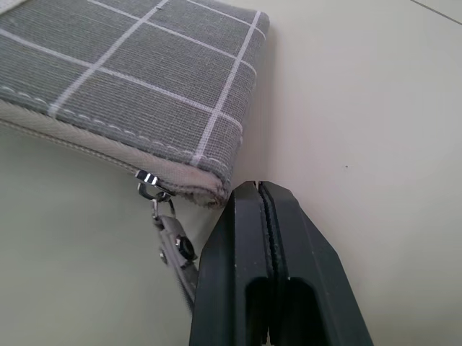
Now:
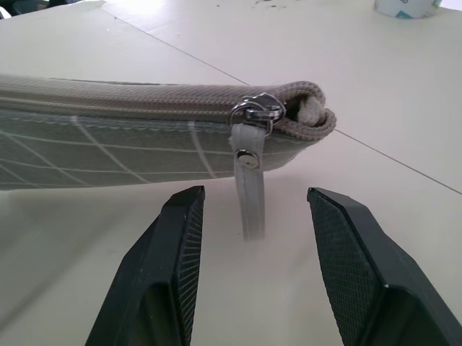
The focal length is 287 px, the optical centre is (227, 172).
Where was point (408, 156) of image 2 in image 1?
out of view
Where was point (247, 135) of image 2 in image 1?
moved
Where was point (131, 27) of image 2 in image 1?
out of view
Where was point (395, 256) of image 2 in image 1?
on the gripper
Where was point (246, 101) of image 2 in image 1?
moved
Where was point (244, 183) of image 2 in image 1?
moved
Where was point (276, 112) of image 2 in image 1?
moved
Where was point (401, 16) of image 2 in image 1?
out of view
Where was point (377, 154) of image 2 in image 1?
out of view
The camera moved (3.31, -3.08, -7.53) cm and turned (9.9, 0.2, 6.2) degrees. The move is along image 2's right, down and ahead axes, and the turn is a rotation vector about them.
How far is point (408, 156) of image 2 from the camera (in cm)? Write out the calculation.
Match in image 1: out of view, so can't triangulate
Depth by eye ≈ 21.8 cm
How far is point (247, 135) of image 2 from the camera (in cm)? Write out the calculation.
Match in image 1: it moved, so can't triangulate
Depth by eye ≈ 8.1 cm
